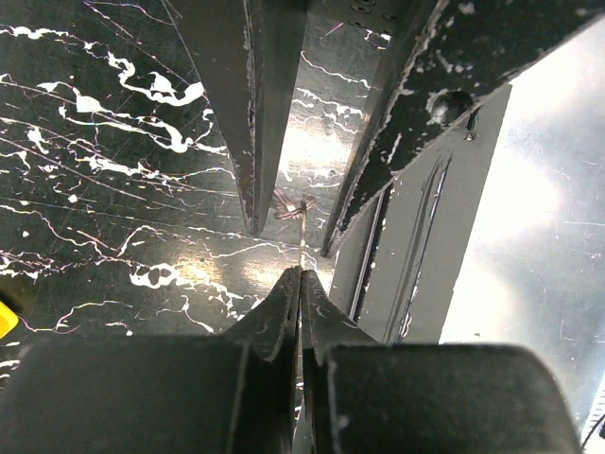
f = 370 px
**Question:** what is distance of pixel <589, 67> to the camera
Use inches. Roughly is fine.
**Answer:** 17

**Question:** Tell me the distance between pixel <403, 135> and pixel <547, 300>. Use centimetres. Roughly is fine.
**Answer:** 54

